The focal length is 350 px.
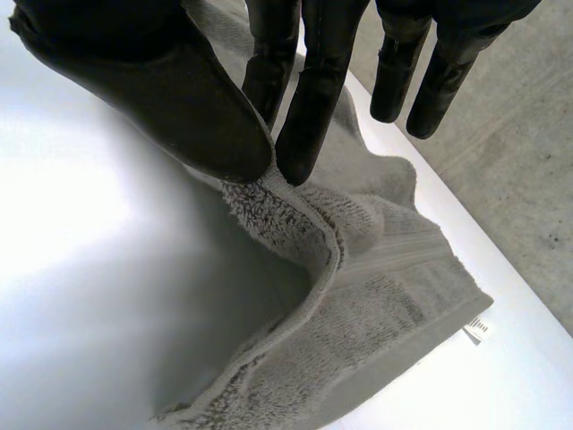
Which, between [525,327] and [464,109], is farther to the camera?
[464,109]

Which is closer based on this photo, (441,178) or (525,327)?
(525,327)

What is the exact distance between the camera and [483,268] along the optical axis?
0.51 metres

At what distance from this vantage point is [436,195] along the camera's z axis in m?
0.61

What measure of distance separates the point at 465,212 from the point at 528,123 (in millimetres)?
180

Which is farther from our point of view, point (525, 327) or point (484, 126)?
point (484, 126)

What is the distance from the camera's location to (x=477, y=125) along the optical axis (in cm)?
64.7

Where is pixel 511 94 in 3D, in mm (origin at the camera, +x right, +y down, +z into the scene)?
(398, -205, 609)

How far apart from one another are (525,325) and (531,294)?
13.0 cm

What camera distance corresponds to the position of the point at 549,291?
572 millimetres

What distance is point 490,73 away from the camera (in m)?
0.63

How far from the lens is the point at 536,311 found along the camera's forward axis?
52.9cm

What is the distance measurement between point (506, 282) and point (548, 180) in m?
0.19

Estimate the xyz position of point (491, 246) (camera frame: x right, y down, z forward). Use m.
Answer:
(0.362, 0.060, 0.608)

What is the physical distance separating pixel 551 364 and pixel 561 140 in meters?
0.35

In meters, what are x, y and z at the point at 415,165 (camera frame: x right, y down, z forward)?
(0.247, -0.087, 0.656)

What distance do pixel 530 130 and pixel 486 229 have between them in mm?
183

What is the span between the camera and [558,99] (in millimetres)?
563

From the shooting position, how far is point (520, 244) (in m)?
0.60

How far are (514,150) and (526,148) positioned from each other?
0.02 m

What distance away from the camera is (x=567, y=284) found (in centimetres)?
55.6
